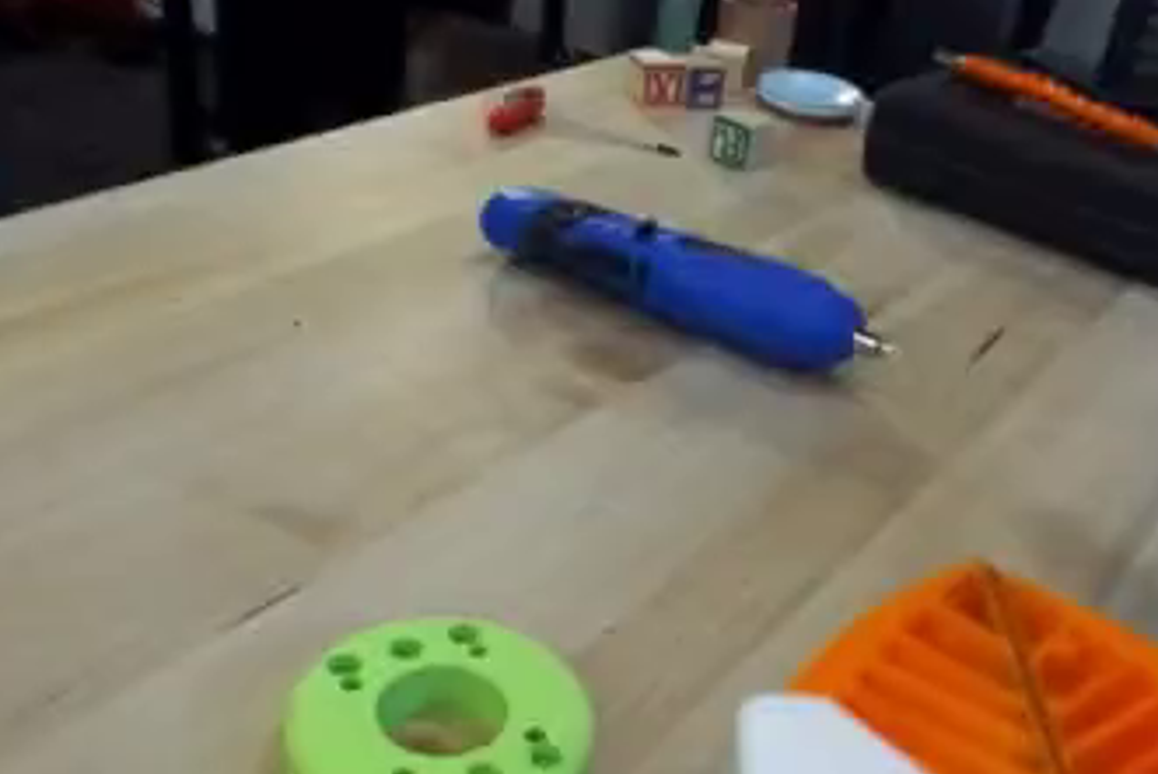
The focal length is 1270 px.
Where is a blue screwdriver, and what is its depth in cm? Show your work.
Location: (669, 271)
Opposite edges: (482, 216), (880, 349)
Apparent span = sqrt((880 - 482)**2 + (349 - 216)**2) = 420 px
Actual span ~ 21.6 cm
Distance = focal length * actual span / apparent span = 1270 * 21.6 / 420 = 65.3 cm
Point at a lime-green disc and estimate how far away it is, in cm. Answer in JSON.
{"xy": [435, 740], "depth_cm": 38.4}
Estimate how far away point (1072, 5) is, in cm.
228.4
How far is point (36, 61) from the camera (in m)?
3.301
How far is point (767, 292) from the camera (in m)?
0.600
